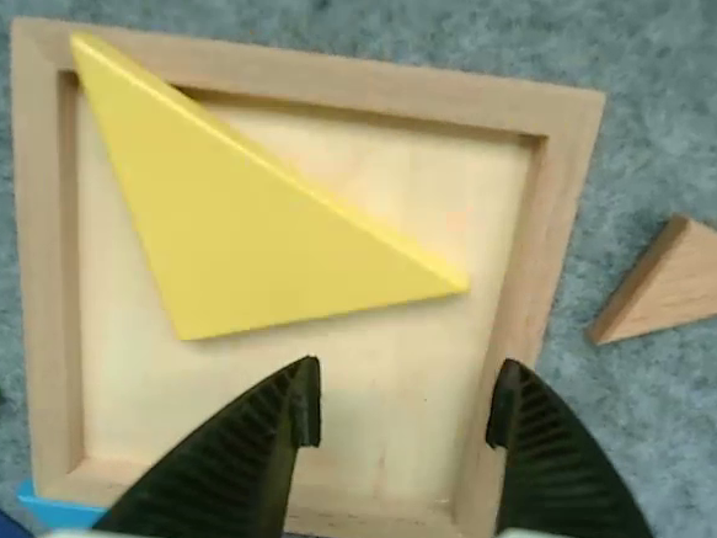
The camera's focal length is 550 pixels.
Is point (225, 88) at a shallower depth than point (100, 320)?
Answer: Yes
Does the gap between the lens and point (534, 241) exceed 300 mm?
Answer: No
Calculate the distance from point (309, 184) to point (638, 230).
Answer: As the crow flies, point (309, 184) to point (638, 230) is 75 mm.
how far apart point (245, 196) and point (100, 320)
Answer: The direct distance between point (245, 196) and point (100, 320) works out to 52 mm.
point (242, 406) further than 50 mm from cam
Answer: Yes
What's the distance from my viewpoint to point (638, 230)?
Answer: Looking through the camera, point (638, 230) is about 127 mm away.
